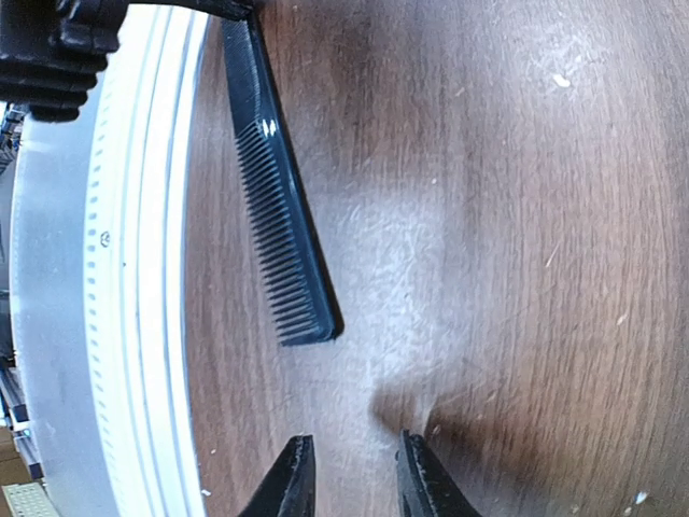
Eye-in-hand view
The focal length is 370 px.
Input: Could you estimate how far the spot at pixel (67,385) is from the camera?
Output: Approximately 25.2 cm
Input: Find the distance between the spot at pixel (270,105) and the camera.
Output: Approximately 12.9 cm
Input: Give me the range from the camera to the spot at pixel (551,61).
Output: Approximately 8.3 cm
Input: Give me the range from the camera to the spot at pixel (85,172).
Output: Approximately 22.2 cm
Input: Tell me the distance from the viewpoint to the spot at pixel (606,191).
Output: Approximately 7.7 cm
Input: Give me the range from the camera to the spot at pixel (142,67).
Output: Approximately 18.9 cm
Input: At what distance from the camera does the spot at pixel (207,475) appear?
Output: Approximately 15.3 cm
